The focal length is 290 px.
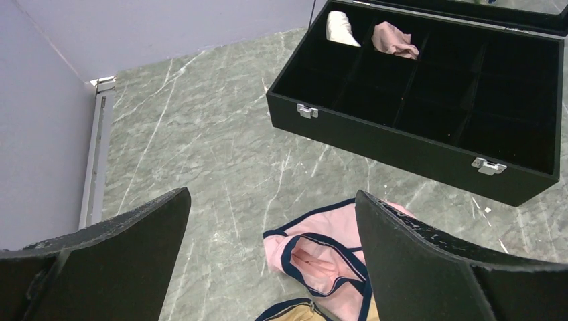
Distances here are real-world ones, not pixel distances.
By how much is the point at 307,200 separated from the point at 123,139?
0.329 metres

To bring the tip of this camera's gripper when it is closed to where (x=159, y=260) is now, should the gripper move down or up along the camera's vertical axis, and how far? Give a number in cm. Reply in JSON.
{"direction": "down", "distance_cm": 2.2}

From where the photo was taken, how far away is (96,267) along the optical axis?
76 mm

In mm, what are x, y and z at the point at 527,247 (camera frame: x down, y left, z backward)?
(102, -291, -340)

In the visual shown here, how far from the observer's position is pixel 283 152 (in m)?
0.442

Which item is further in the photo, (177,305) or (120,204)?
(120,204)

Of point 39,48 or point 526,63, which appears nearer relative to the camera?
point 526,63

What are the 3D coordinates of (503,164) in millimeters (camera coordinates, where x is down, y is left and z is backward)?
(2, -243, -315)

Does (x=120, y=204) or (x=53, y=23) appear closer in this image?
(x=120, y=204)

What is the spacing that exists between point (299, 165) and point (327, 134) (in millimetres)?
60

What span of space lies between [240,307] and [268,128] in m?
0.261

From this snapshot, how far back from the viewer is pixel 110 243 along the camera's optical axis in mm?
81

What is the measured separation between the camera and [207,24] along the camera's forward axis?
54.5cm

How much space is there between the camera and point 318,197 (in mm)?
399

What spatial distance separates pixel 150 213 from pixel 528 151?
0.436m

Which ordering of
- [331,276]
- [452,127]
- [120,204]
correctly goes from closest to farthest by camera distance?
[331,276]
[452,127]
[120,204]

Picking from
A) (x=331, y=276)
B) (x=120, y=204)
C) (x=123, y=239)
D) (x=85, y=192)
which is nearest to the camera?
(x=123, y=239)

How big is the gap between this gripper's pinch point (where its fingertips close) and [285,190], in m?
0.261

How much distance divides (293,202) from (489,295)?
349 mm

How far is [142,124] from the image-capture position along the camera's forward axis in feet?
1.643

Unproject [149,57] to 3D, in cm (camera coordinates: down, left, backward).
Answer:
(-21.0, 26.7, -57.2)

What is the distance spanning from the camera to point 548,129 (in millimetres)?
341

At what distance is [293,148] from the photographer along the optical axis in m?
0.444

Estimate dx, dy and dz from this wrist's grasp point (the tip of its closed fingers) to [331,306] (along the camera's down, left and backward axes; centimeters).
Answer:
(14.0, -5.8, -16.3)

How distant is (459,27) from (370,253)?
1.534 feet

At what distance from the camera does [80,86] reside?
1.824ft

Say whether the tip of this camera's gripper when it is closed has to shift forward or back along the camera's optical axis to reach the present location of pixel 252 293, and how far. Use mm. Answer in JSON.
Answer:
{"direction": "forward", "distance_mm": 196}
